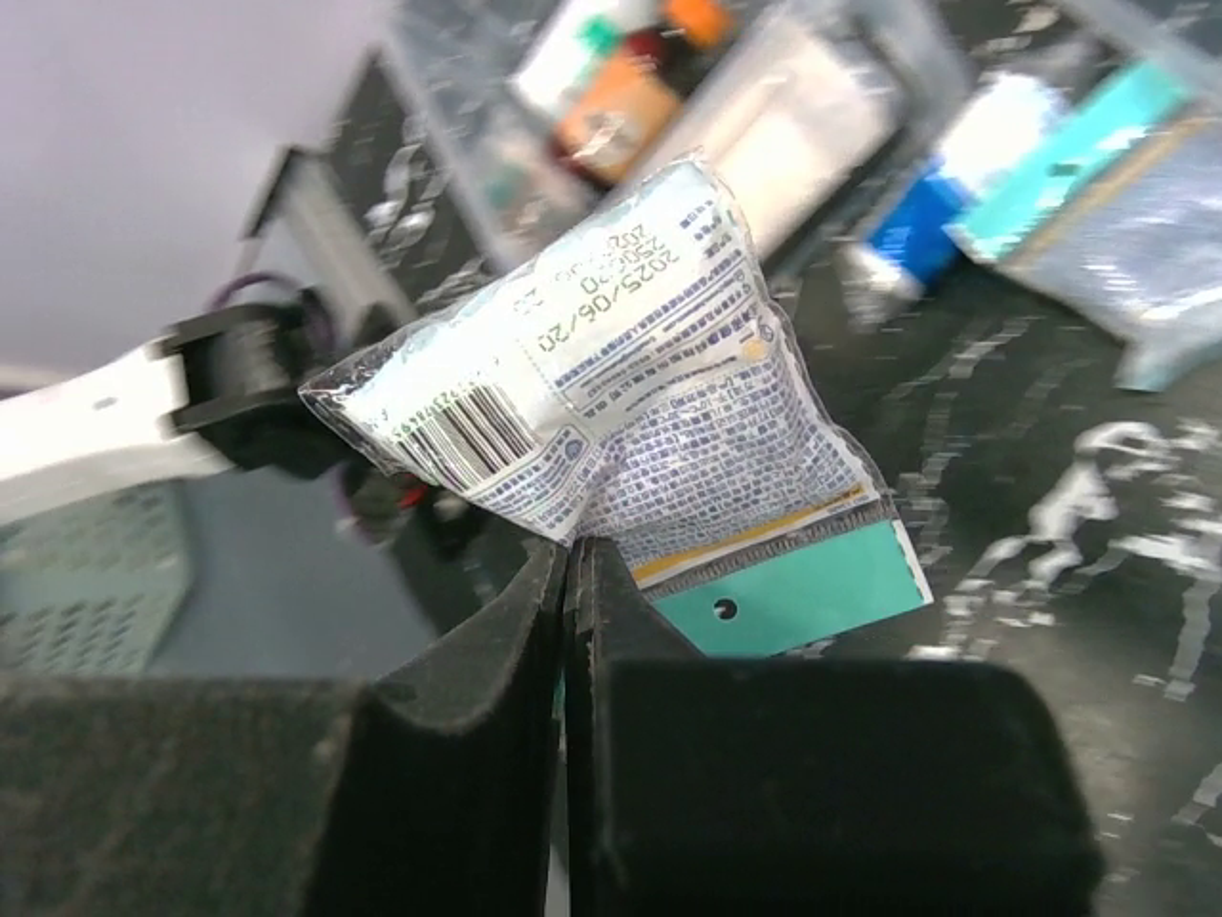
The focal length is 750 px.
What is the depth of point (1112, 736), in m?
0.25
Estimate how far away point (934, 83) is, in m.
0.30
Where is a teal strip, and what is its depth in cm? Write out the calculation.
Pixel: (1138, 96)
Edges: (1048, 139), (1087, 183)
Apparent size = sqrt((1087 - 1048)^2 + (183 - 139)^2) = 59 px
Actual size: about 2.0 cm
Distance = focal length * actual size / apparent size = 750 * 2.0 / 59 = 25.4 cm
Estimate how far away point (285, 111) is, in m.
0.61
